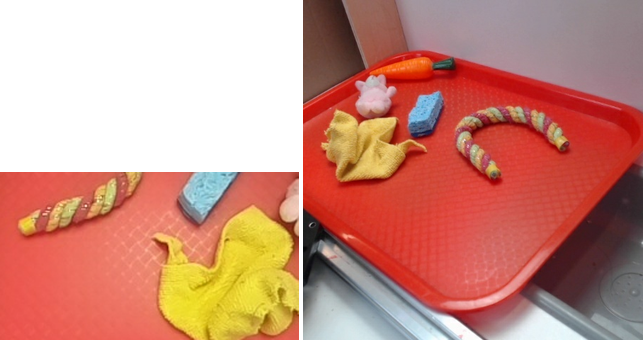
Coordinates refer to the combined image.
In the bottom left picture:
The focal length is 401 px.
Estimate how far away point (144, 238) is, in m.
0.295
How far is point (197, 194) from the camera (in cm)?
27.6
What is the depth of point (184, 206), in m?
0.285
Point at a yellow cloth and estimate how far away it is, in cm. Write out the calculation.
Location: (237, 285)
Edge pixels: (159, 304), (286, 263)
Span in pixels = √((286 - 159)² + (304 - 263)²) = 133 px
Real span ≈ 9.2 cm
Distance from the camera = focal length × real span / span in pixels = 401 × 9.2 / 133 = 27.7 cm
